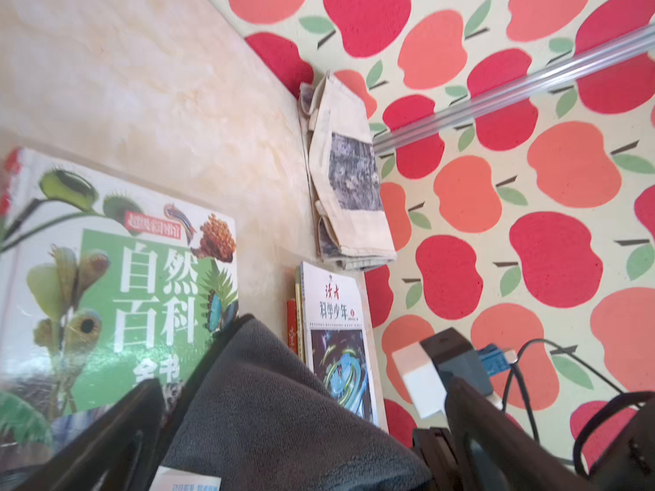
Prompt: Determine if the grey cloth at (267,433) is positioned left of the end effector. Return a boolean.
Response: true

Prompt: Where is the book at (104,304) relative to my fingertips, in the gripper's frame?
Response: left 0.128 m, then down 0.039 m, then forward 0.083 m

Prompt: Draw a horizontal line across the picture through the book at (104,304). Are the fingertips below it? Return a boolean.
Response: true

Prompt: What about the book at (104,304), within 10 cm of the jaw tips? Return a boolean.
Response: false

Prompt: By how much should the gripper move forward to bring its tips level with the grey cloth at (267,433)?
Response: about 0.062 m

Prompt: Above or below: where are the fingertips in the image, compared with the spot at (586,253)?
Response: below

